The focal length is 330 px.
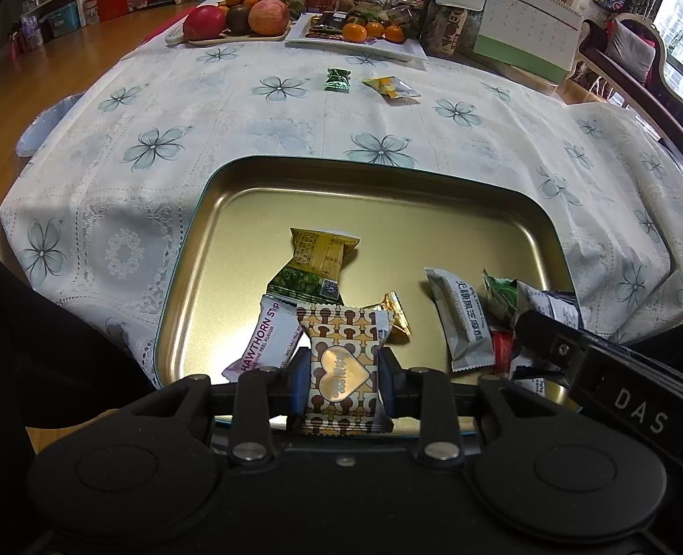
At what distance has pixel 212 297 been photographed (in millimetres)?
223

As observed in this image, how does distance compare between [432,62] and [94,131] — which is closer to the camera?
[94,131]

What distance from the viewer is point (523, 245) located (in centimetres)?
28.1

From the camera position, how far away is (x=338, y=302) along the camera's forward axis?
0.707 feet

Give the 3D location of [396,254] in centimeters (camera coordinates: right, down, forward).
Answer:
(4.4, -1.8, 25.9)

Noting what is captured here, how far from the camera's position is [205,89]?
364 millimetres

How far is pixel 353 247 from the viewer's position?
241mm

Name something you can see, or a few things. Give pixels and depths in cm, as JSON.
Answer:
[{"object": "gold metal tray", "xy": [204, 238], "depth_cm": 23.7}, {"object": "gold heart", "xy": [341, 366], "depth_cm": 14.0}, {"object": "flower-print tabletop", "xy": [124, 177], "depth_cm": 27.0}, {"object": "yellow-green packet", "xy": [318, 265], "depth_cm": 21.5}]

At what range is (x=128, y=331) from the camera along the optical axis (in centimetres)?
21.6

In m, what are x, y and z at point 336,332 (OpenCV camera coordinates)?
(-0.002, 0.026, 0.151)

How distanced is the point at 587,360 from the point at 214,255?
244mm

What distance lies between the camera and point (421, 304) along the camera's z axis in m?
0.241

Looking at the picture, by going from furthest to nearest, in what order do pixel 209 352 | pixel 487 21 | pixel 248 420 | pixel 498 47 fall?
pixel 498 47, pixel 487 21, pixel 209 352, pixel 248 420

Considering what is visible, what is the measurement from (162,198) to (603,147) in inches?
29.85

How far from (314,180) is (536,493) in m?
0.271

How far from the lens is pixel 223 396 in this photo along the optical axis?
0.302ft

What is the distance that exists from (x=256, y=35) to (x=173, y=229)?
464mm

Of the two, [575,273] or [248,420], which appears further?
[575,273]
